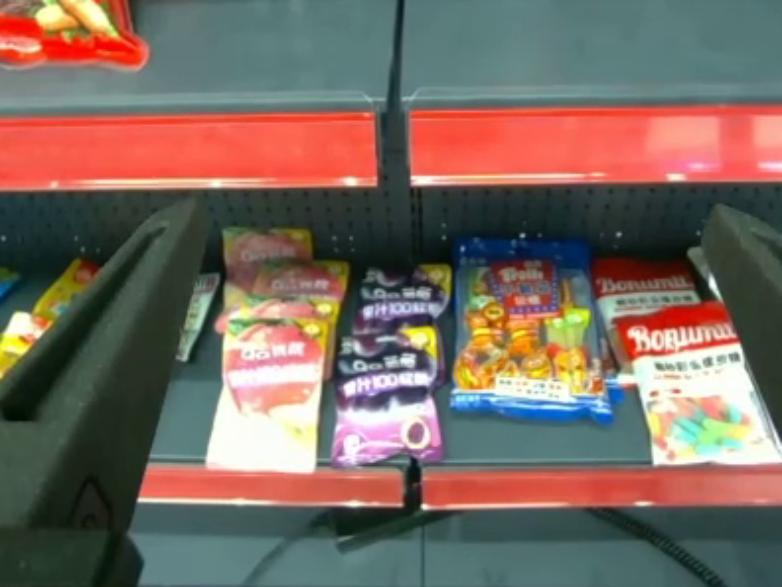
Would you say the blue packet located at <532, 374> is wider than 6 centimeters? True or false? True
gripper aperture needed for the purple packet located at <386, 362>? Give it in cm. 9.5 centimeters
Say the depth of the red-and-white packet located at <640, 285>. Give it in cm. 75.5 centimeters
